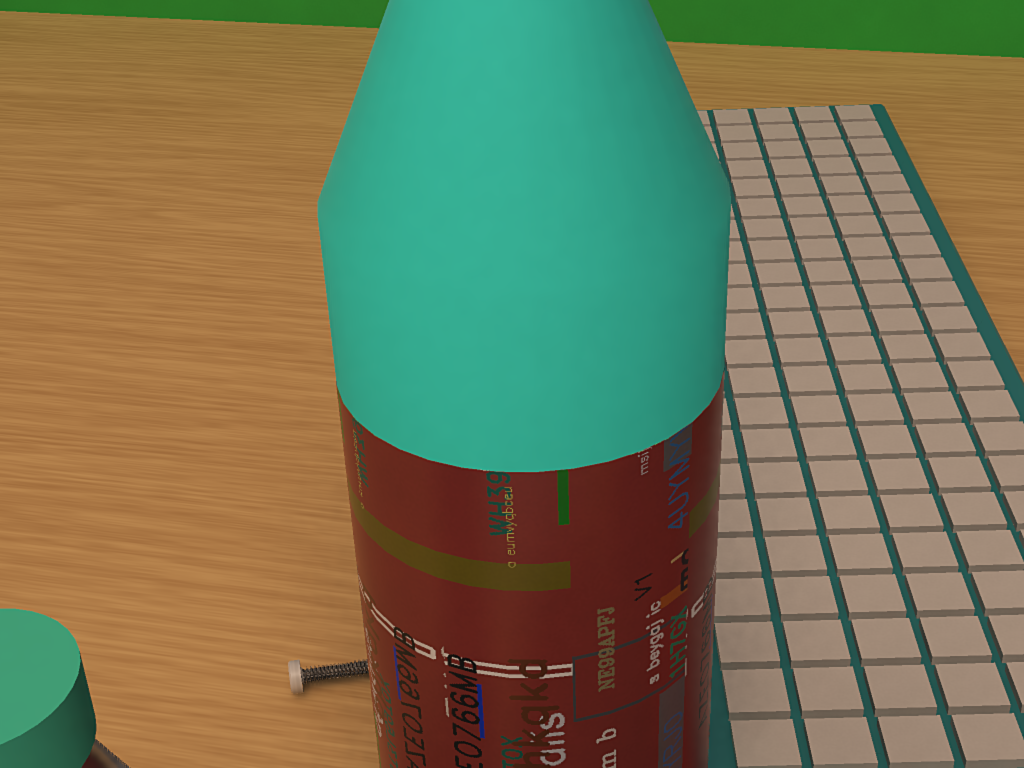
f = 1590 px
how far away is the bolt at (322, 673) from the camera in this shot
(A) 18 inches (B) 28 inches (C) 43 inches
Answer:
A
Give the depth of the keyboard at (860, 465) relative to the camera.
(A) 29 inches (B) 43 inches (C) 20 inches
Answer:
C
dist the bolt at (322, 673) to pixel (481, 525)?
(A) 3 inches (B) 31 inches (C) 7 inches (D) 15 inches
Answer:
C
